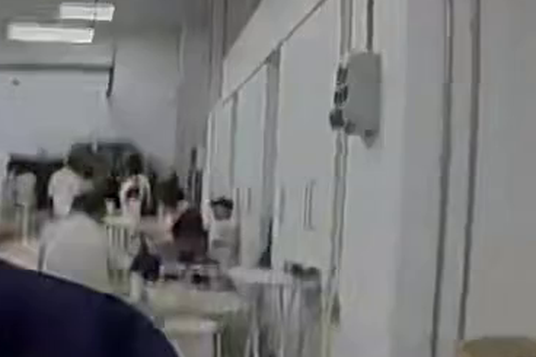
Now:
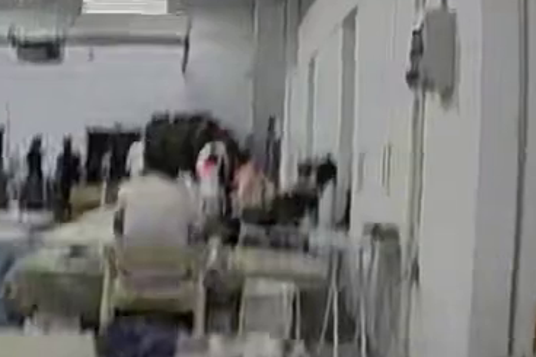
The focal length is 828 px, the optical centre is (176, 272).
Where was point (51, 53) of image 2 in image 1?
out of view
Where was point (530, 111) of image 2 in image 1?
[453, 156]
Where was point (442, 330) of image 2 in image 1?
out of view
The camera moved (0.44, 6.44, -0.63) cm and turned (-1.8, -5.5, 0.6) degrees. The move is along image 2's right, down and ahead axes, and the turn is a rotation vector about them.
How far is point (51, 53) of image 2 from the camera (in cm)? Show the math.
Match in image 1: out of view, so can't triangulate
Estimated depth ≈ 758.0 cm
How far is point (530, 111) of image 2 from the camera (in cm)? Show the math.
Match in image 1: (453, 156)
Lens distortion: too large to triangulate
Estimated depth ≈ 312.6 cm
